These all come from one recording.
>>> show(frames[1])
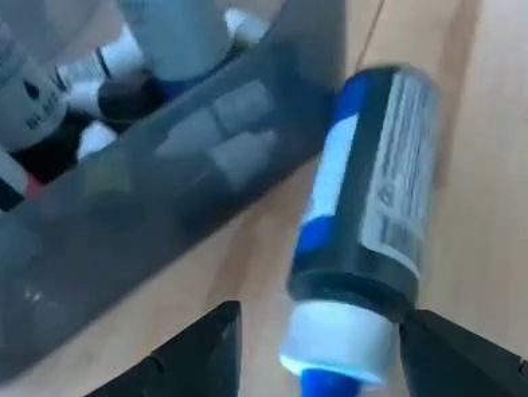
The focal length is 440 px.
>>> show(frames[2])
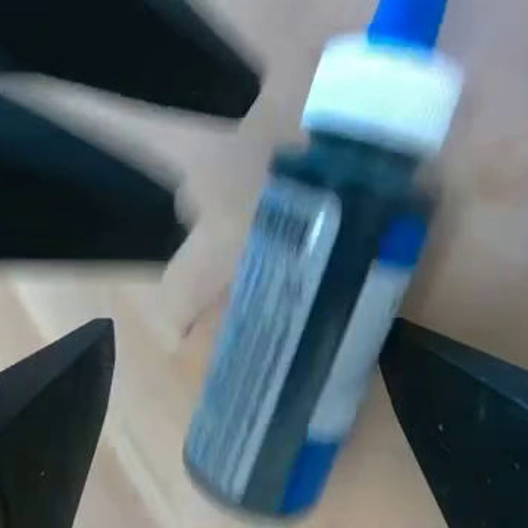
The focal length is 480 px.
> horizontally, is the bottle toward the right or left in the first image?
Right.
